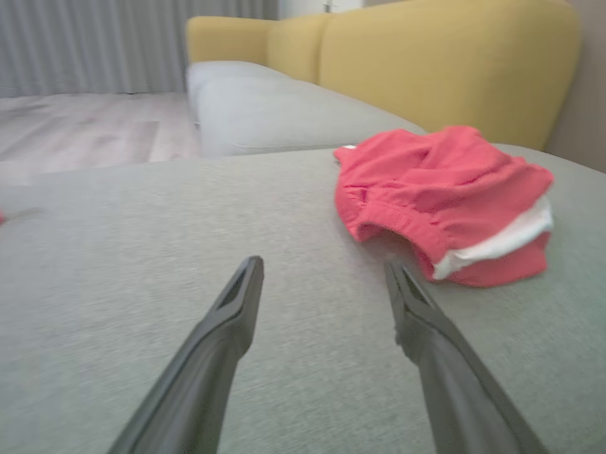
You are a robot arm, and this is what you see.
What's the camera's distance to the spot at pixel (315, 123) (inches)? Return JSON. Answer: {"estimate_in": 28.8}
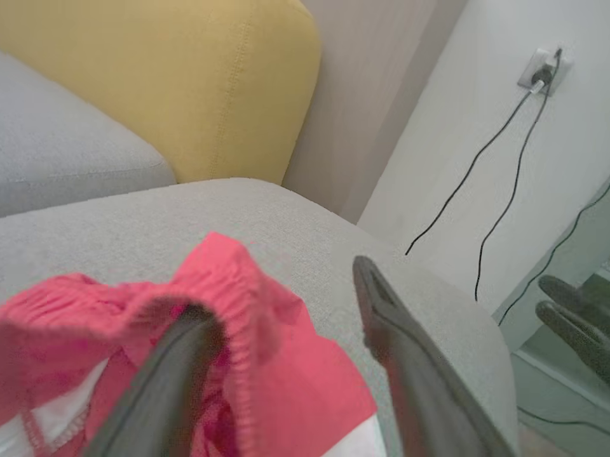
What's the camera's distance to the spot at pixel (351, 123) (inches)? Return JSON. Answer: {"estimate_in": 30.1}
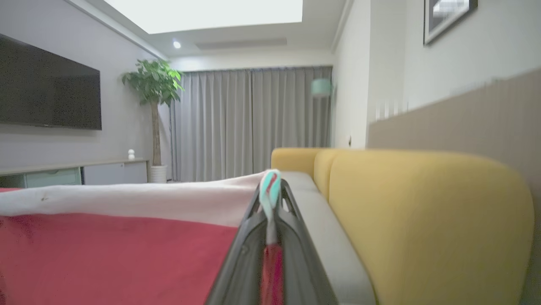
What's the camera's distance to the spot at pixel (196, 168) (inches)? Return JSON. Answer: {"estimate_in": 156.9}
